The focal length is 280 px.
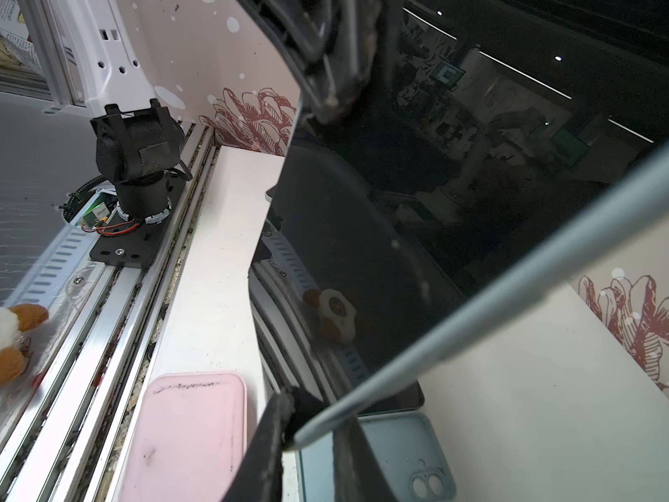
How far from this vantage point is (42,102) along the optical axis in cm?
51.1

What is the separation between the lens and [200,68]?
55.6 centimetres

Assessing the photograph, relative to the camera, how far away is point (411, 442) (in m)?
0.30

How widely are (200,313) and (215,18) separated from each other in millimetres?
519

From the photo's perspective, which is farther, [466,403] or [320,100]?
[466,403]

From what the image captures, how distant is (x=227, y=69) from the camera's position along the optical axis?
564 millimetres

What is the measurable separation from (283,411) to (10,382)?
31.6cm

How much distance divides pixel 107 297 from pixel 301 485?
0.29 m

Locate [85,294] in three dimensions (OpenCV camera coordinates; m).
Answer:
(-0.286, 0.046, 0.299)

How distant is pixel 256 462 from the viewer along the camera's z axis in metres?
0.07

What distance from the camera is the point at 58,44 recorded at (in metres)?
0.48

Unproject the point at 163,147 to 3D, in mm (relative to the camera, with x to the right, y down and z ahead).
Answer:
(-211, -119, 327)

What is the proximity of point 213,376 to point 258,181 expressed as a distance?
0.37m

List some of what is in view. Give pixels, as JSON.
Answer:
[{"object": "dark screen", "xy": [409, 208]}]

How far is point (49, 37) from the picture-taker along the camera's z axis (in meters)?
0.47

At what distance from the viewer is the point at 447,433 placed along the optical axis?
12.78 inches

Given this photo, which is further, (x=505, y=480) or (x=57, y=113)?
(x=57, y=113)

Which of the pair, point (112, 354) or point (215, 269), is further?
point (215, 269)
